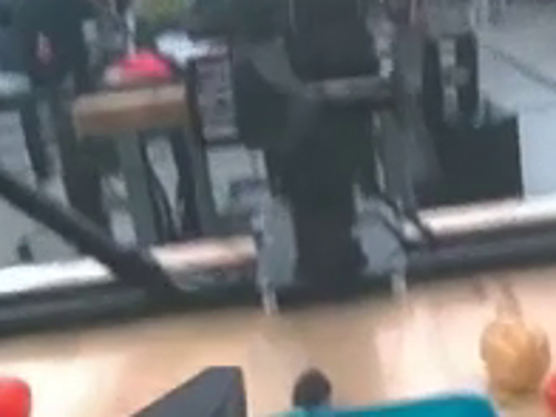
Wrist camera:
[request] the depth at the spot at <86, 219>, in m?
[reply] 0.782 m
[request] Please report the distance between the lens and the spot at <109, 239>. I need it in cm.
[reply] 78.5 cm
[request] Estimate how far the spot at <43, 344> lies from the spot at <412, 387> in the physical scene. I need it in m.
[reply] 0.333 m
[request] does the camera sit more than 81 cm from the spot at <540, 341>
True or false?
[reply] False
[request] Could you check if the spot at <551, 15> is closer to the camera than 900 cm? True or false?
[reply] True
